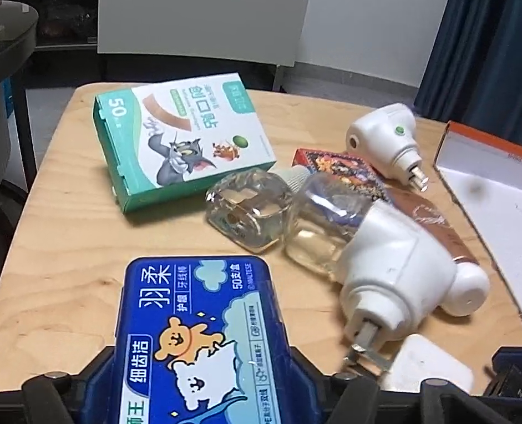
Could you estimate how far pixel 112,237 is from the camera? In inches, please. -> 8.4 inches
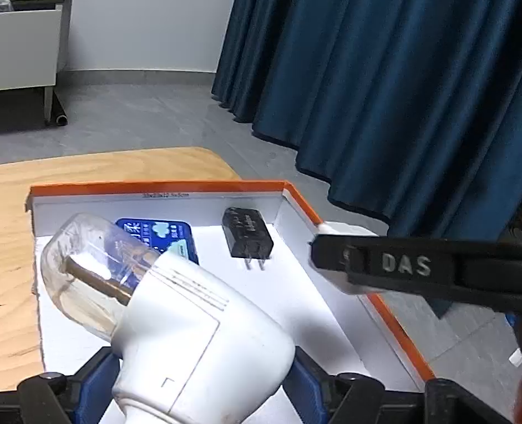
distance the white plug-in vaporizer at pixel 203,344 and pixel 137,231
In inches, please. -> 7.3 inches
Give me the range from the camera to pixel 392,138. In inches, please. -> 45.9 inches
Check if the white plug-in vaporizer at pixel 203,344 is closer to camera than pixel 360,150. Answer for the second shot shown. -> yes
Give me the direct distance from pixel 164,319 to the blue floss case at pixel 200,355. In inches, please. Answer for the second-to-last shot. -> 0.7 inches
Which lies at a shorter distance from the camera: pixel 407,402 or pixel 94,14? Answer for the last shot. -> pixel 407,402
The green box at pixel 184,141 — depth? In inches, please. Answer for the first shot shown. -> 8.7 inches
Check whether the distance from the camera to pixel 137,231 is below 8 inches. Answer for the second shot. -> no
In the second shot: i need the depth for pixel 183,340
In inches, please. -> 4.1 inches
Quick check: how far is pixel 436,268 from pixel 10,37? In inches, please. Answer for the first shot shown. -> 16.0 inches
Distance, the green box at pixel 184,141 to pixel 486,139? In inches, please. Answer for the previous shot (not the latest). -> 12.2 inches
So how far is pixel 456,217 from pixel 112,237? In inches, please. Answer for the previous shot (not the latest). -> 10.4 inches
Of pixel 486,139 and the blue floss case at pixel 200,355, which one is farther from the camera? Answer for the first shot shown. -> pixel 486,139
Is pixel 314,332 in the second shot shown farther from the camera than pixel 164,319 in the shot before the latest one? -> yes
